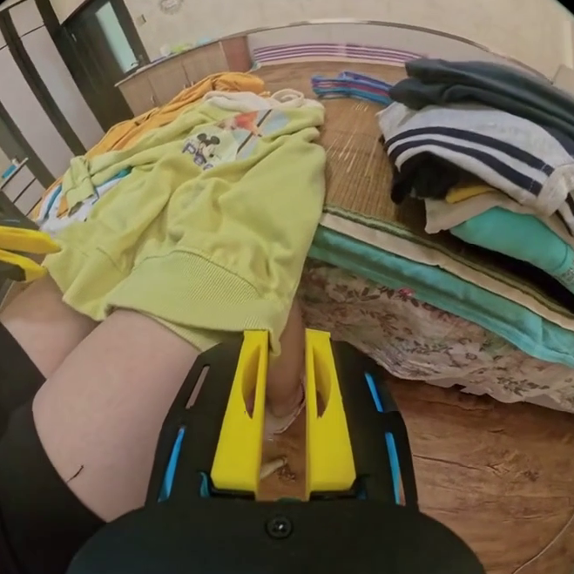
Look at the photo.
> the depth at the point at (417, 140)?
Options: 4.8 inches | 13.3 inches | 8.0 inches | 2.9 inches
8.0 inches
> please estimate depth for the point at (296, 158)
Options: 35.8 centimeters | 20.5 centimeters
35.8 centimeters
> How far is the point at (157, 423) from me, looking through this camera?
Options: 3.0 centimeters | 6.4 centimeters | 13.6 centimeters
13.6 centimeters
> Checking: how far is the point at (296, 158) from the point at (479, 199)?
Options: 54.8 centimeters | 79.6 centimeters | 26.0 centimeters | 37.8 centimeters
26.0 centimeters
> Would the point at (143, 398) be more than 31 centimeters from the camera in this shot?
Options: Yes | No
No
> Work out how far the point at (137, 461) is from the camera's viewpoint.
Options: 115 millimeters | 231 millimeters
115 millimeters
